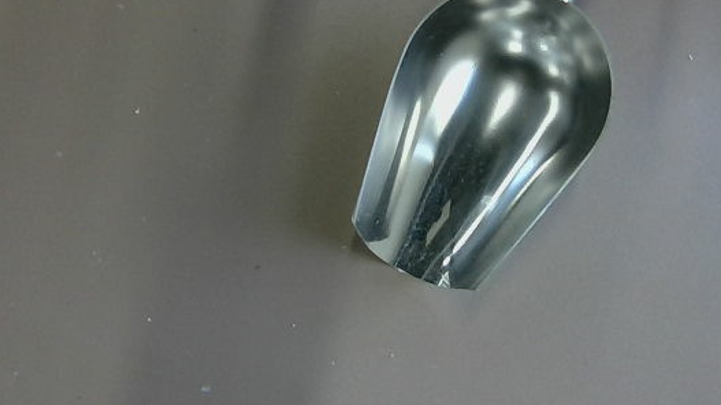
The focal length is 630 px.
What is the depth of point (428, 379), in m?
0.312
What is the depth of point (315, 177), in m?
0.315
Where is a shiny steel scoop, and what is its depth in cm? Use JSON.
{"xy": [483, 147], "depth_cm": 29.9}
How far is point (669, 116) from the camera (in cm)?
32.7
